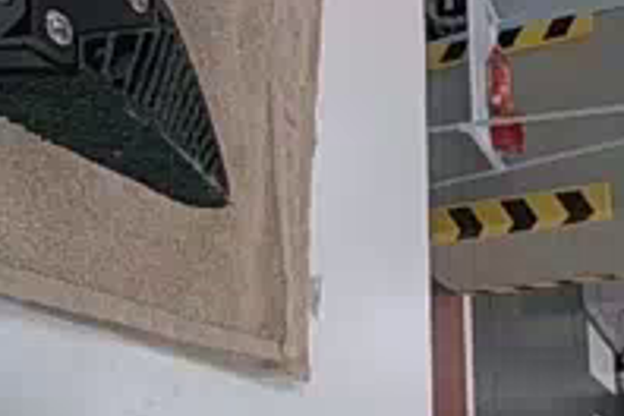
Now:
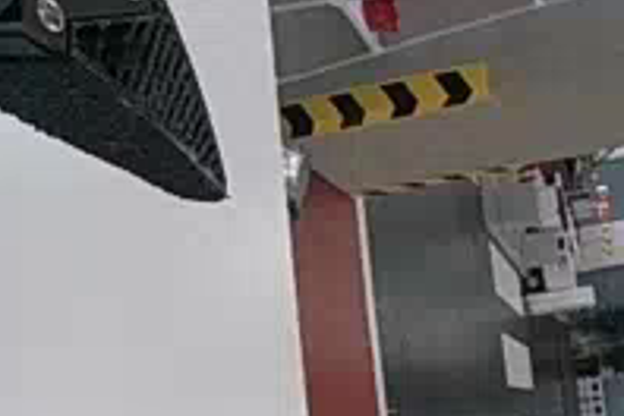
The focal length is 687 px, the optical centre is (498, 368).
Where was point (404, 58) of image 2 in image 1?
[528, 176]
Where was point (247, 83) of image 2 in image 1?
[405, 386]
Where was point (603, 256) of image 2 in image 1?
out of view
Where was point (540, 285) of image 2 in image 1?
out of view
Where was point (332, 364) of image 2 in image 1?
out of view
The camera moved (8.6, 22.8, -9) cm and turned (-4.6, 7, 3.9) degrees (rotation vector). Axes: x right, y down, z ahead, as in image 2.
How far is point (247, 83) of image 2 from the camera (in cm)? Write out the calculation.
In image 1: (405, 386)
Lens distortion: small
With the camera's turn undone = (405, 386) rotated by (4.6, -7, -3.9) degrees = (317, 340)
Shift in y = 340 - 83 = 257 px
Pixels from centre = 340 - 368 = -28 px
Depth = (focal length · move down - pixels from centre · move ahead) / shift = (687 · 22.8 - (-28) · (-9)) / 257 = (15663.6 - 252) / 257 = 15411.6 / 257 = 60.0 cm
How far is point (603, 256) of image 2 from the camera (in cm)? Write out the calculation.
In image 1: out of view, so can't triangulate
Depth by eye ≈ 1085.8 cm
